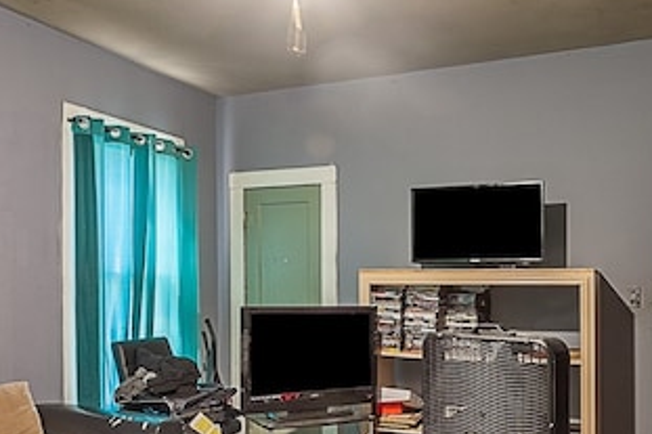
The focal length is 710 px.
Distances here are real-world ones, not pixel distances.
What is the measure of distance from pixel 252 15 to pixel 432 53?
3.60ft

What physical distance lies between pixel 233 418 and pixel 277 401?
1.03 feet

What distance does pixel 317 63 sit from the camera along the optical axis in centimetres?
423

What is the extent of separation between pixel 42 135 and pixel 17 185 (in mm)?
306

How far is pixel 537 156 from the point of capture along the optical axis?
4.04m

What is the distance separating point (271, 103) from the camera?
4.81 meters

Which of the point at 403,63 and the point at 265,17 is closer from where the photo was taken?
the point at 265,17

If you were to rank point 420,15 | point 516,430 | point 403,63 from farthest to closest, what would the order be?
point 403,63, point 420,15, point 516,430

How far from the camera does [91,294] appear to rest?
3.67m

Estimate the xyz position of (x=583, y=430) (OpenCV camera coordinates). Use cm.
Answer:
(126, 105, 335)

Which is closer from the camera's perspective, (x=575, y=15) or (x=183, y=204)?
(x=575, y=15)

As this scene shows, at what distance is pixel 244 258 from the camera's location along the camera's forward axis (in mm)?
4816

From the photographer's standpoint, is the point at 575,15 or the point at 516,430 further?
the point at 575,15

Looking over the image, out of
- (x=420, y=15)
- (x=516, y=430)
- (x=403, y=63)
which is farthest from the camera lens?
(x=403, y=63)

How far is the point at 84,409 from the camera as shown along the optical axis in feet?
10.7

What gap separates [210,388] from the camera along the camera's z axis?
365 cm

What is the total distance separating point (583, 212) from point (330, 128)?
1.65 meters

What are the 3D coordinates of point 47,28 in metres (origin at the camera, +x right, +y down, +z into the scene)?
(-1.37, -0.92, 3.62)

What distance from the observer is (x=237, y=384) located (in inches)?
184

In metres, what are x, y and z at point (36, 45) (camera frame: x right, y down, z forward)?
(-1.40, -0.82, 3.55)

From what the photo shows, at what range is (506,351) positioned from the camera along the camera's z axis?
3.03 meters

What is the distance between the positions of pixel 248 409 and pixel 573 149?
7.43 ft

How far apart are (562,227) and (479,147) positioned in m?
0.68
